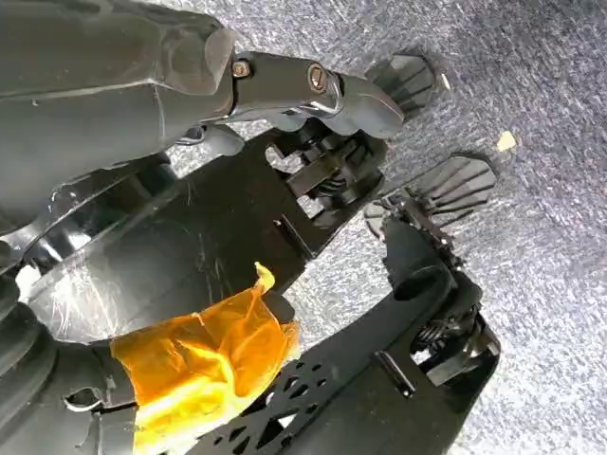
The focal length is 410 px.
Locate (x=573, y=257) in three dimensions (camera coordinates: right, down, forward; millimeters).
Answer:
(452, 50, 687)

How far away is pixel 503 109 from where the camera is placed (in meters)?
0.621

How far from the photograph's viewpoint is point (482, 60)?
602mm

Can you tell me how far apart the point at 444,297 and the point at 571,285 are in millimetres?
524

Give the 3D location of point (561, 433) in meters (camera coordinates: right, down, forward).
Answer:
(0.556, 0.445, 0.876)

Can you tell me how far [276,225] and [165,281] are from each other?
0.078m

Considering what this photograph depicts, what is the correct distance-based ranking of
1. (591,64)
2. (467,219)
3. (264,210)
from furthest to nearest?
1. (467,219)
2. (591,64)
3. (264,210)

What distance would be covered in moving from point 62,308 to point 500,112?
633 millimetres

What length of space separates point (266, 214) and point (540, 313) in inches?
27.57

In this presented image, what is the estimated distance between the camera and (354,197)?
317 millimetres

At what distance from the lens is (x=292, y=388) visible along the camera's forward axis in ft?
1.064

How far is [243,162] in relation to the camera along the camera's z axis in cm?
26.2

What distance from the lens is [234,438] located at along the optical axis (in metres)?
0.311

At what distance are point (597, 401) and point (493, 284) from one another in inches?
12.80

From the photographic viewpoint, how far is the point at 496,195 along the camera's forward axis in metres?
0.687

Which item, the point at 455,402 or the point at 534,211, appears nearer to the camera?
the point at 455,402

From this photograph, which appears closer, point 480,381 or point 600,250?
point 480,381

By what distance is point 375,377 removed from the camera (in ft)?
0.947

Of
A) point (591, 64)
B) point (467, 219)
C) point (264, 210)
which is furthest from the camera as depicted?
point (467, 219)

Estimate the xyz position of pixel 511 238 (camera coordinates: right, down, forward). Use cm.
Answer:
(36.2, 1.9, 71.3)

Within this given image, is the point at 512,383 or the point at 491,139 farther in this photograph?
the point at 512,383

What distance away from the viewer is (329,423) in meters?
0.269

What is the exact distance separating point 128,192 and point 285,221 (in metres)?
0.099
